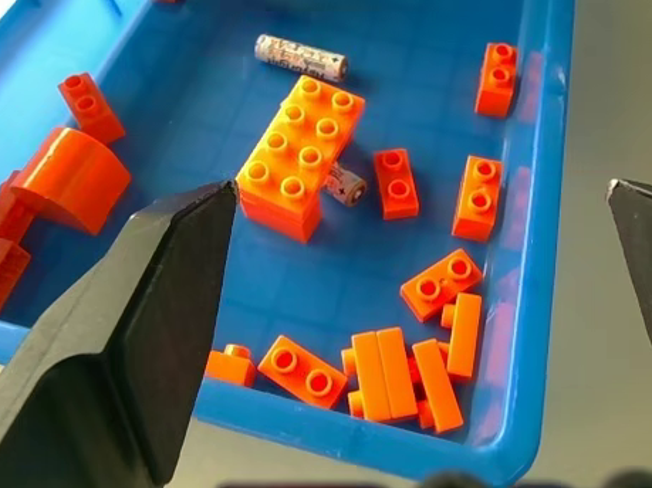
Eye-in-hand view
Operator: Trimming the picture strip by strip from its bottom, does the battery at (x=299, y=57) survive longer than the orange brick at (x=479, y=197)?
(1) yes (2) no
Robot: (1)
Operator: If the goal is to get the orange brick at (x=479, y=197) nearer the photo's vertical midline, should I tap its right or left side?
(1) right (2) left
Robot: (1)
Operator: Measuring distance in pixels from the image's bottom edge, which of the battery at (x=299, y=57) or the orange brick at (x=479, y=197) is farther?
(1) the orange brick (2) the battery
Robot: (2)
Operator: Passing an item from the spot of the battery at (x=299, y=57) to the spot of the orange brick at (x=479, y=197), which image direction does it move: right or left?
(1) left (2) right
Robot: (2)
